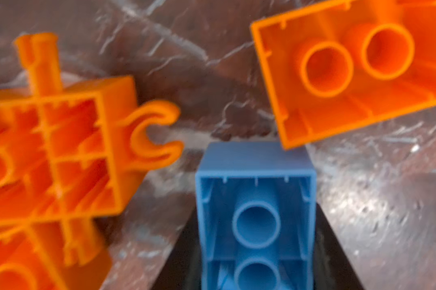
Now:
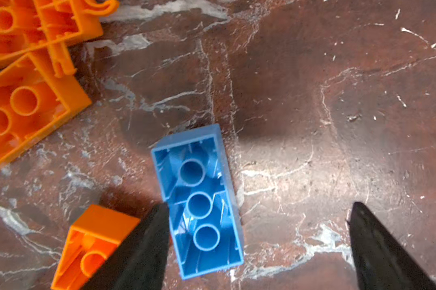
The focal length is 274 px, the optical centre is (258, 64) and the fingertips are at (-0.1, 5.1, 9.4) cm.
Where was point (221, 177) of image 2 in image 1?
out of view
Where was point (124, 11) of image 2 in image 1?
[184, 136]
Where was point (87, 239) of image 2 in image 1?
out of view
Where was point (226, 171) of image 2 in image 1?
out of view
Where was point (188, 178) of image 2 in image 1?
out of view
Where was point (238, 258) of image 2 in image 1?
out of view
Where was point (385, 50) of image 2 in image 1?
out of view
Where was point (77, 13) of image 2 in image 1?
[116, 173]
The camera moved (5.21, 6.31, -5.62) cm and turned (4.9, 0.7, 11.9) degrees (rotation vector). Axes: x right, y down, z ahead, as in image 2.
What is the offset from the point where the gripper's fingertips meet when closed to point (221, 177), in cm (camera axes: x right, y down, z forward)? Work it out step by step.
Match in image 1: out of view, so can't triangulate
Depth by eye ~ 13.6 cm
Right of the camera ~ -1.8 cm
Down from the camera ~ 5.2 cm
Offset = (right, down, depth) - fingertips = (-1.8, 5.2, 13.6) - (-0.1, 5.1, 9.4) = (-1.7, 0.1, 4.2) cm
Would closing now pinch that exact spot? no
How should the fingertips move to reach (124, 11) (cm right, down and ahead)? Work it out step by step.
Match in image 1: (184, 136)
Lens distortion: small
Without the rotation = (184, 136) rotated by (-4.9, -0.7, -11.9) degrees = (198, 176)
Shift in y = 176 - 11 = 165 px
Pixels from centre = 176 - 64 = 112 px
Depth = (focal length * move down - pixels from centre * move ahead) / shift = (274 * 6.31 - 112 * (-5.62)) / 165 = (1728.94 - (-629.44)) / 165 = 2358.38 / 165 = 14.3 cm
Right of the camera ~ -7.0 cm
Down from the camera ~ -2.6 cm
Offset = (right, down, depth) - fingertips = (-7.0, -2.6, 14.3) - (-0.1, 5.1, 9.4) = (-6.9, -7.7, 4.9) cm
Would closing now pinch that exact spot? no
